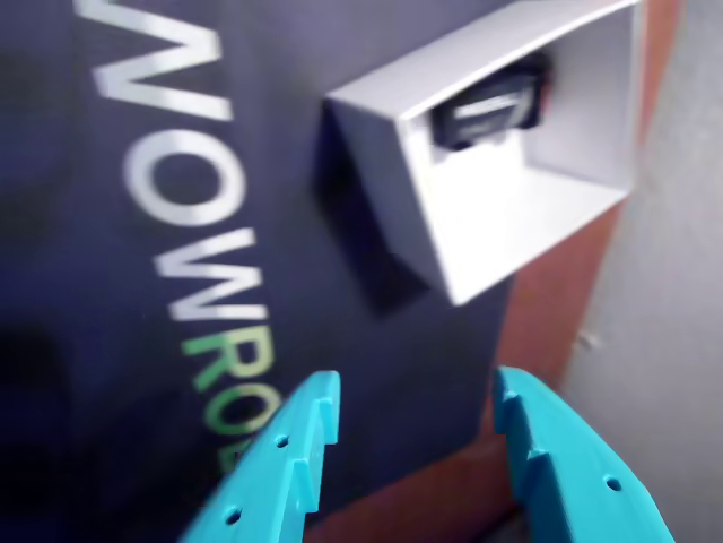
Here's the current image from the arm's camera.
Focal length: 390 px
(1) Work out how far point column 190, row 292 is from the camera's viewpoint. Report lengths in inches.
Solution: 7.4 inches
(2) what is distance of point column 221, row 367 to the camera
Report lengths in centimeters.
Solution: 21.5 centimeters
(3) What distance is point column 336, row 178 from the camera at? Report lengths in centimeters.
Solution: 20.1 centimeters
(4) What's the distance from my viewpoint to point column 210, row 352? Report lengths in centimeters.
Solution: 20.8 centimeters
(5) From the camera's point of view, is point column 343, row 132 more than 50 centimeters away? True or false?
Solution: false
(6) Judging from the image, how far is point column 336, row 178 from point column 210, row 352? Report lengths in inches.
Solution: 4.4 inches
